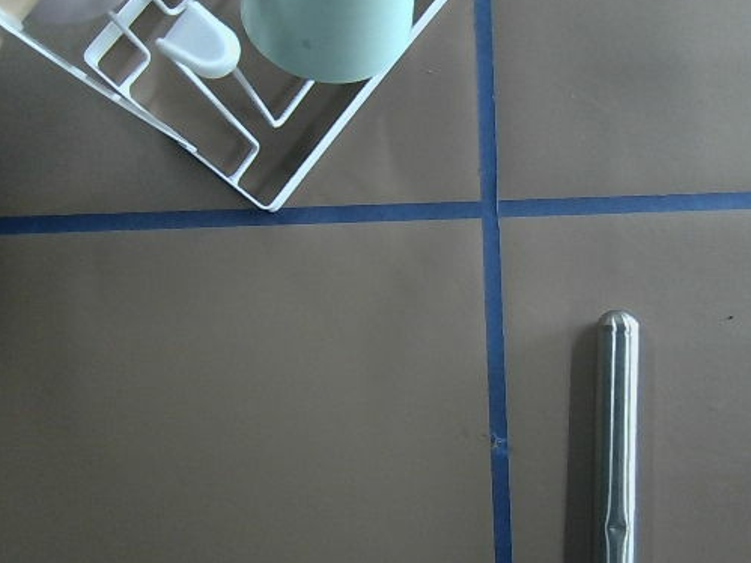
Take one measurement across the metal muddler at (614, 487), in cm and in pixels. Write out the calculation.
Physical size ≈ 2.2 cm
Edge pixels: (595, 487), (635, 488)
Size in the image = √((635 - 595)² + (488 - 487)²) = 40 px
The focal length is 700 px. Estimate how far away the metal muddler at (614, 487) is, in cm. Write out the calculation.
Distance from the camera = focal length × physical size / size in the image = 700 × 2.2 / 40 = 38.5 cm
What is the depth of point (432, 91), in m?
0.40
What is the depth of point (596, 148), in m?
0.40
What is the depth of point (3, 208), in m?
0.39
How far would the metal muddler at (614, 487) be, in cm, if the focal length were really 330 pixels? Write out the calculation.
Distance from the camera = focal length × physical size / size in the image = 330 × 2.2 / 40 = 18.2 cm
